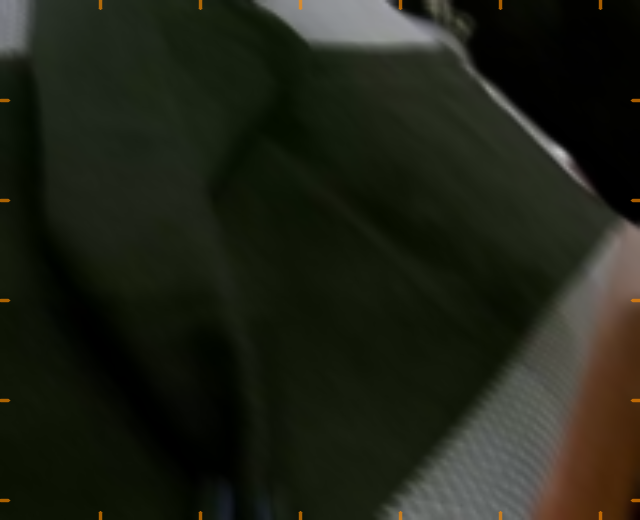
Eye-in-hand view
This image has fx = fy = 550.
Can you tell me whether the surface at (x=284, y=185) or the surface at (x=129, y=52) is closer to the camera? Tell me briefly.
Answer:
the surface at (x=129, y=52)
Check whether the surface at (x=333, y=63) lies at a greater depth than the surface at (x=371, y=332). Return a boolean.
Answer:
True
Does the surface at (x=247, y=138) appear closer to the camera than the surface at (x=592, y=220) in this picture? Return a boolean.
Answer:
True
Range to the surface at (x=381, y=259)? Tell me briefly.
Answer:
Somewhere near 20.1 cm.
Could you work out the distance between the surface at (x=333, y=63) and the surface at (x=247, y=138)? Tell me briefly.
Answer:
Estimated: 10.5 cm.
